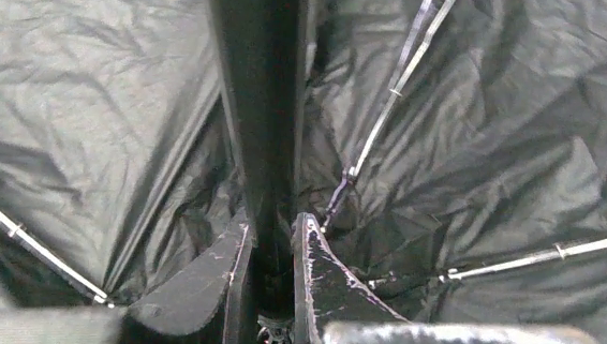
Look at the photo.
The surface at (38, 342) and the surface at (19, 244) are 28.5 cm apart.
The range from the camera to the surface at (232, 288) is 8.8 cm.
In this image, the depth of the surface at (350, 334) is roughly 3.3 cm.
Of the pair the surface at (19, 244) and the surface at (317, 292), the one farther out is the surface at (19, 244).
In the depth comparison of the surface at (328, 278) and the surface at (38, 342), the closer one is the surface at (38, 342).
